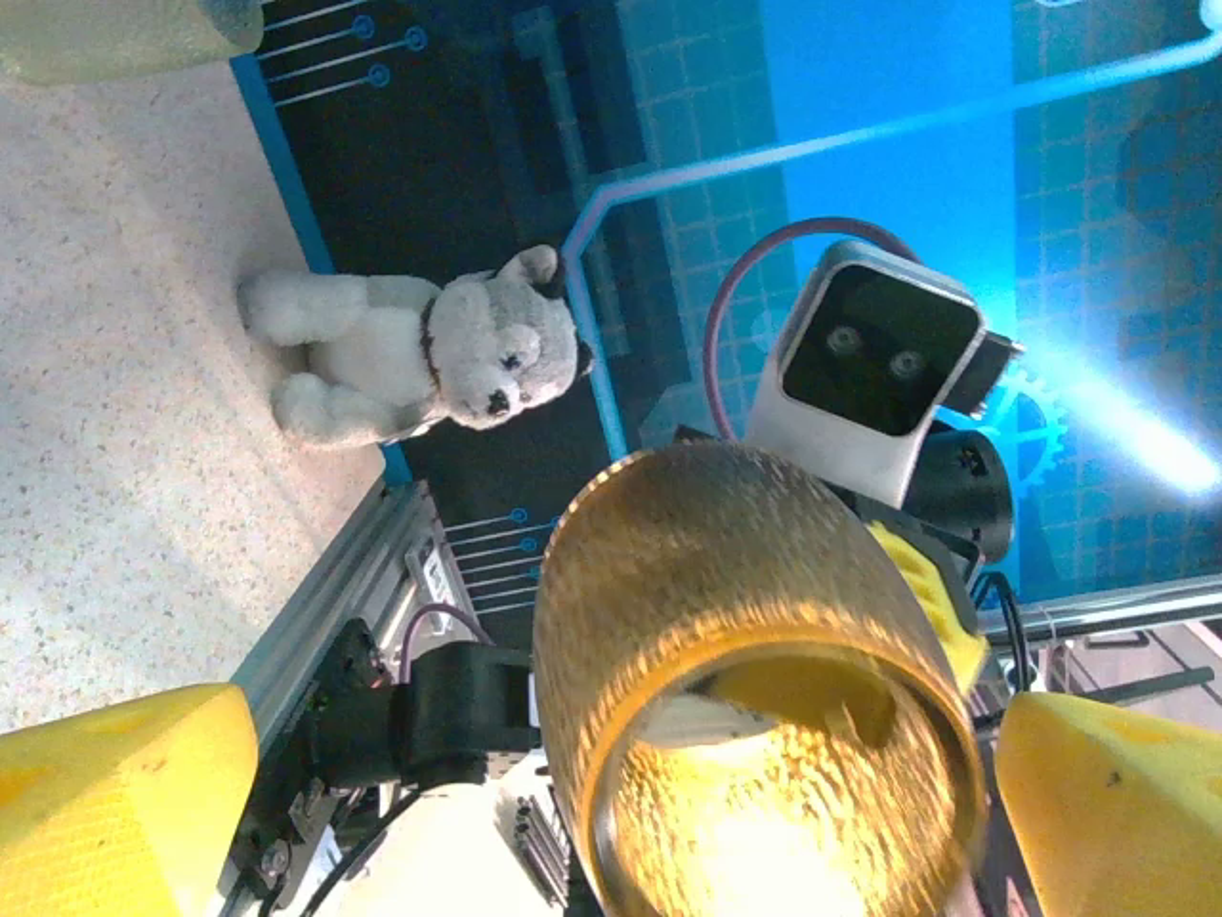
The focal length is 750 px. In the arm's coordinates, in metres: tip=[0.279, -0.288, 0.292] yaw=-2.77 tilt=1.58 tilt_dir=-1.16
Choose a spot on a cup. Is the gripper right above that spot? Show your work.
Cup: at (745, 633)
Going straight down, the gripper lands: left of the picture
Offset right in the picture ≈ -0.005 m (as if seen from straight overhead; perspective puts the point's pixel right of the landing spot)
Offset up in the picture ≈ 0.007 m
Picture right, in the arm's axes = (cos(yaw), sin(yaw)) = (cos(-2.77), sin(-2.77)) = (-0.932, -0.363)
Picture up, in the arm's axes = (-sin(yaw), cos(yaw)) = (0.363, -0.932)
Move = offset right × picture right + offset up × picture up = -0.005 × (-0.932, -0.363) + 0.007 × (0.363, -0.932) = (0.007, -0.005) m
New position = tip + move = (0.279, -0.288) + (0.007, -0.005) = (0.286, -0.293) m
Distance to move = √(0.007² + (-0.005)²) = 0.009 m
Lined up (within 0.02 m)? 0.009 < 0.02, so yes
